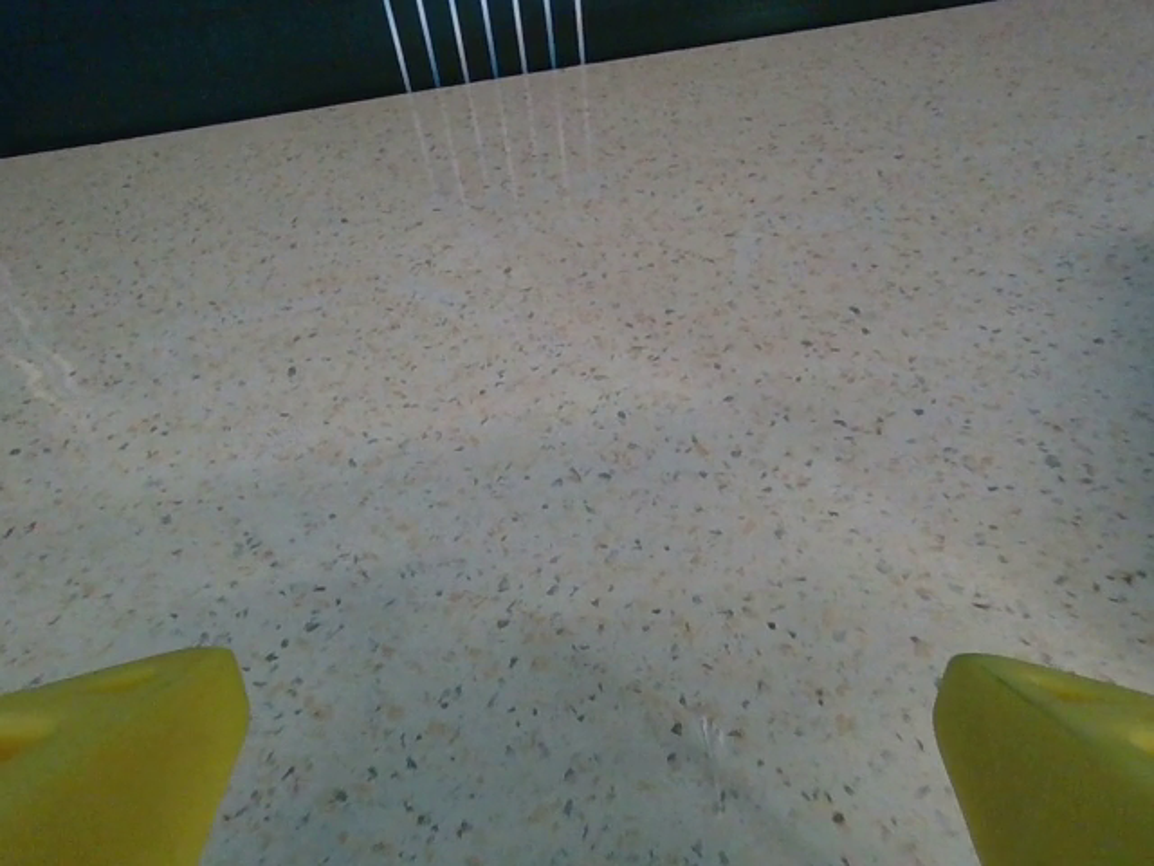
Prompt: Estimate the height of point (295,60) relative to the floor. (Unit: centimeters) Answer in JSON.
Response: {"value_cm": 2.5}

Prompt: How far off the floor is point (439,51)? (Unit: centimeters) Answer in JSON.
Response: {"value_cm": 1.7}

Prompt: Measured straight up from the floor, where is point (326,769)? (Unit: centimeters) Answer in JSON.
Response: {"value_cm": 0.0}

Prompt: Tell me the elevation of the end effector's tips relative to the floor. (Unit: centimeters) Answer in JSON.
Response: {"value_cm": 8.0}

